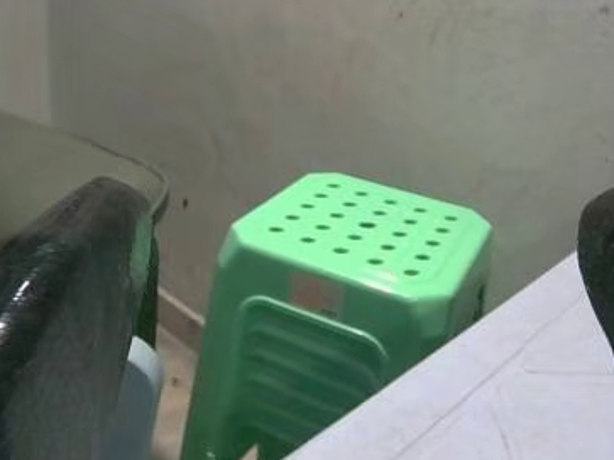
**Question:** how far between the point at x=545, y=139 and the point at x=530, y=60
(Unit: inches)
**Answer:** approx 4 in

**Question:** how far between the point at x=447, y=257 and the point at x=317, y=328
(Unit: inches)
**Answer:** approx 6 in

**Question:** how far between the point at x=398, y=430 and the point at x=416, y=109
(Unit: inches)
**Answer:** approx 29 in

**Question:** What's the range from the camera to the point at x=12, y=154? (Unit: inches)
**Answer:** The camera is 36 in from the point at x=12, y=154.

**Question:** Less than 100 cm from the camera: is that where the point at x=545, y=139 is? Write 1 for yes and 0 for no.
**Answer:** 1

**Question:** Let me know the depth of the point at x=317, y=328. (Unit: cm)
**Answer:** It's roughly 74 cm from the lens.

